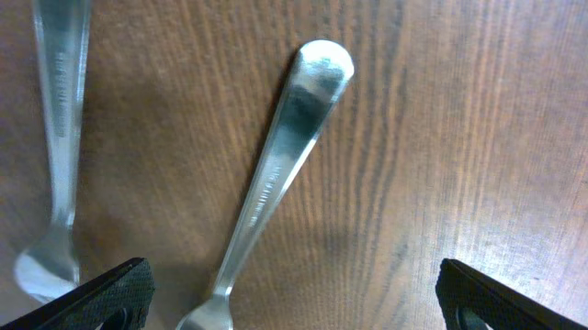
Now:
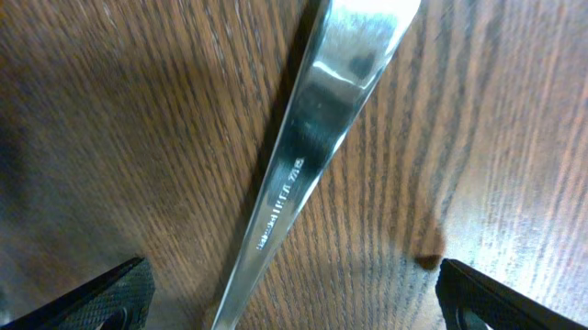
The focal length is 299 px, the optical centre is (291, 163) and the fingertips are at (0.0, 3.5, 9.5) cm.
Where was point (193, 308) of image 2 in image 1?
[202, 272]
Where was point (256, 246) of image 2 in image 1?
[249, 224]
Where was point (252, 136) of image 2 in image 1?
[248, 149]
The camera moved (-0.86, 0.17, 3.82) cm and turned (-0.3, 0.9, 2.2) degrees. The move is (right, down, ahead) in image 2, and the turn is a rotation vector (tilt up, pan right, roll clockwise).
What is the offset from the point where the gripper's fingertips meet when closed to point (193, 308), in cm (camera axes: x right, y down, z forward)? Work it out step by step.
Match in image 1: (202, 272)
Lens distortion: small
Without the rotation = (202, 272) rotated by (0.3, -0.9, -2.2) degrees = (201, 274)
Disparity in y = 274 − 308 = -34 px
Pixels from centre = 274 − 163 = 111 px
Depth = (focal length × move down − pixels from centre × move ahead) ÷ disparity = (299 × 0.17 − 111 × 3.82) ÷ (-34) = (50.83 − 424.02) ÷ (-34) = -373.19 ÷ (-34) = 11.0 cm
Right of the camera = (x − centre x) × depth ÷ focal length = (193 − 291) × 11.0 ÷ 299 = -3.6 cm
Down from the camera = (y − centre y) × depth ÷ focal length = (308 − 163) × 11.0 ÷ 299 = 5.3 cm
From the fingertips = (right, down, depth) − fingertips = (-3.6, 5.3, 11.0) − (0.0, 3.5, 9.5) = (-3.6, 1.8, 1.5) cm
Between the fingers? no
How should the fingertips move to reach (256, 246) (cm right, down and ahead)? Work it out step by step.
Match in image 1: (249, 224)
Lens distortion: small
Without the rotation = (249, 224) rotated by (0.3, -0.9, -2.2) degrees = (247, 224)
Disparity in y = 224 − 246 = -22 px
Pixels from centre = 224 − 163 = 61 px
Depth = (focal length × move down − pixels from centre × move ahead) ÷ disparity = (299 × 0.17 − 61 × 3.82) ÷ (-22) = (50.83 − 233.02) ÷ (-22) = -182.19 ÷ (-22) = 8.3 cm
Right of the camera = (x − centre x) × depth ÷ focal length = (256 − 291) × 8.3 ÷ 299 = -1.0 cm
Down from the camera = (y − centre y) × depth ÷ focal length = (246 − 163) × 8.3 ÷ 299 = 2.3 cm
From the fingertips = (right, down, depth) − fingertips = (-1.0, 2.3, 8.3) − (0.0, 3.5, 9.5) = (-1.0, -1.2, -1.2) cm
Between the fingers? maybe
